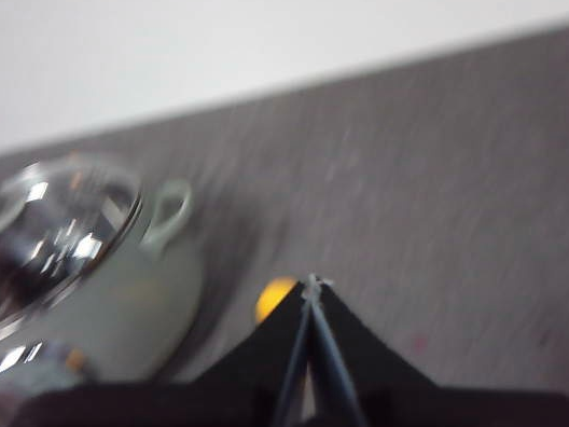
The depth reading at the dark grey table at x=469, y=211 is 455 mm.
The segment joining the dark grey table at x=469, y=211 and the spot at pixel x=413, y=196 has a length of 63 mm.
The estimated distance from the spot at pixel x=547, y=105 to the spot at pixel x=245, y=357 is 556 mm.
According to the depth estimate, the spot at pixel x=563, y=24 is 654 mm from the camera.
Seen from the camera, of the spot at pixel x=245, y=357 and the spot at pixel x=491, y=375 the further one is the spot at pixel x=491, y=375.
